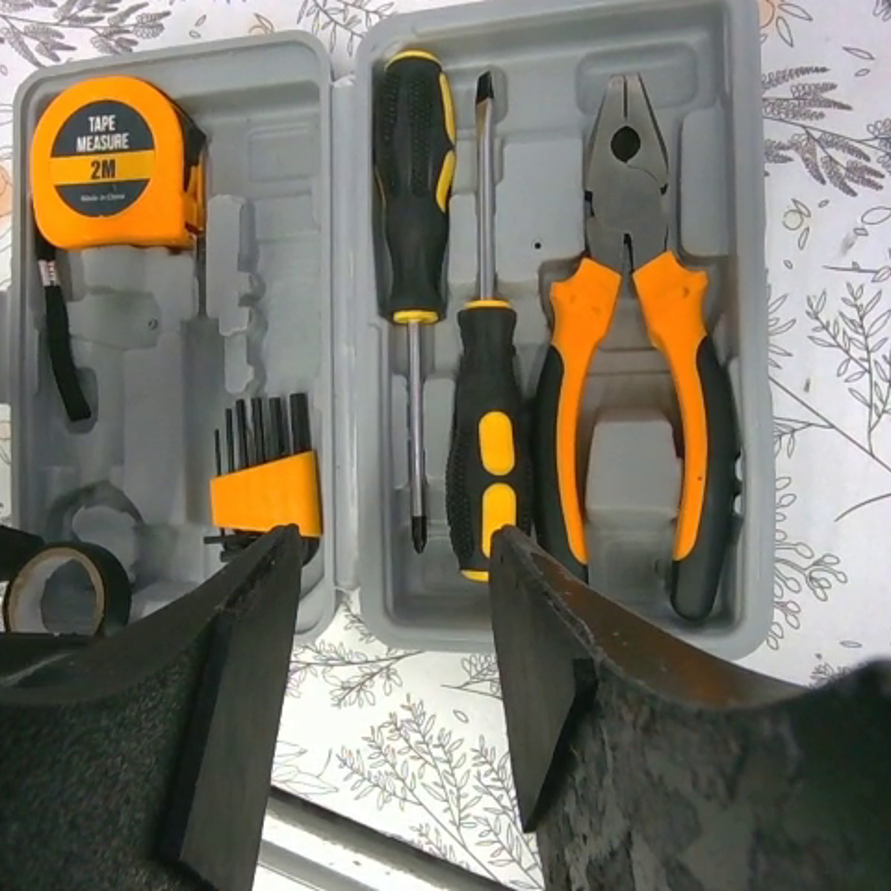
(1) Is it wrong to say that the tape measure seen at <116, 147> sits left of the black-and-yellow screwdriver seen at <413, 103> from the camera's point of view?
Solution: no
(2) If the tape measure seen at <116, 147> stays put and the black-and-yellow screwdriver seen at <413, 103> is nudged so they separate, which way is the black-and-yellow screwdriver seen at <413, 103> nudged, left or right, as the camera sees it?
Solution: right
